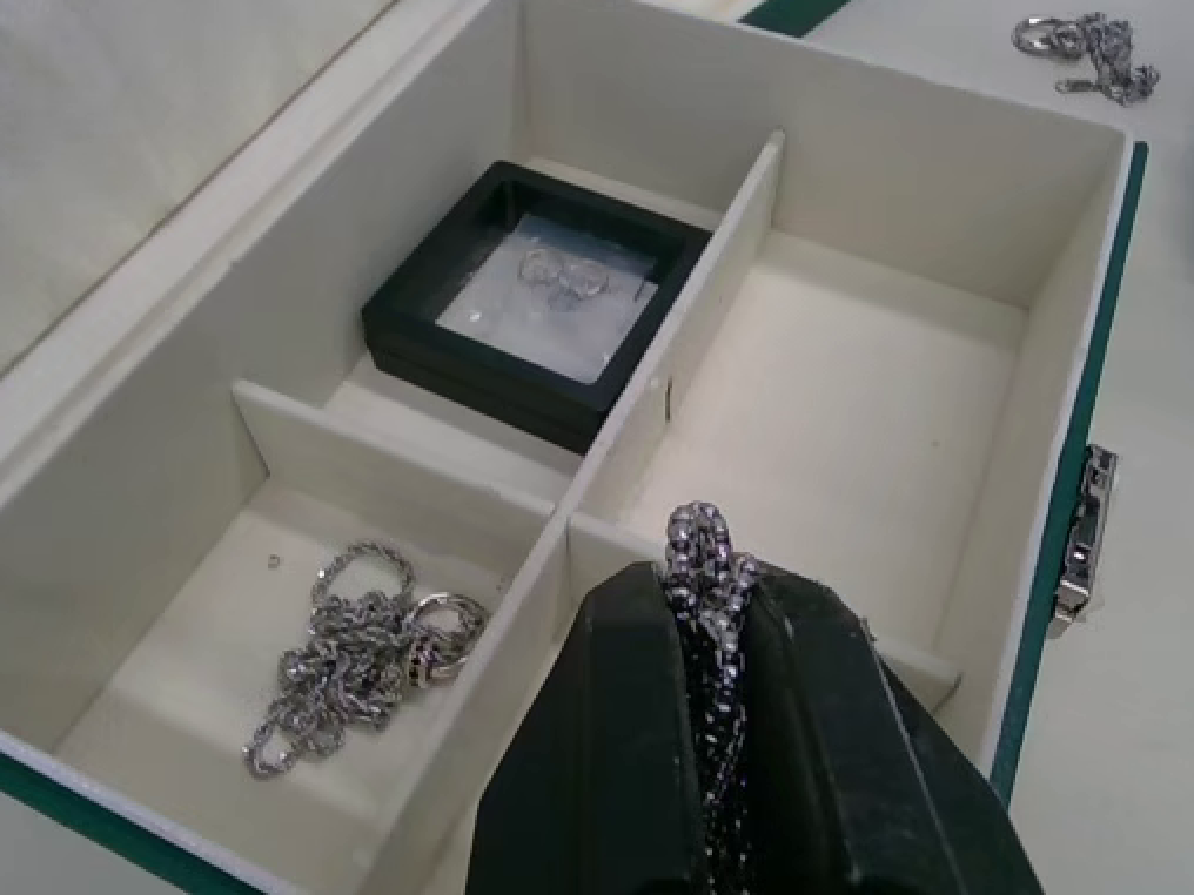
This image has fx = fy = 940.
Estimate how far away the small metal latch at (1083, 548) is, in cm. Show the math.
True span ≈ 3.2 cm
Edge pixels: (1068, 625), (1103, 450)
Apparent span = sqrt((1103 - 1068)^2 + (625 - 450)^2) = 178 px
Distance from the camera = focal length * true span / apparent span = 940 * 3.2 / 178 = 16.9 cm
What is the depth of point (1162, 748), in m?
0.197
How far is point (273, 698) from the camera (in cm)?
19.4
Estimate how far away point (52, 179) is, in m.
0.169
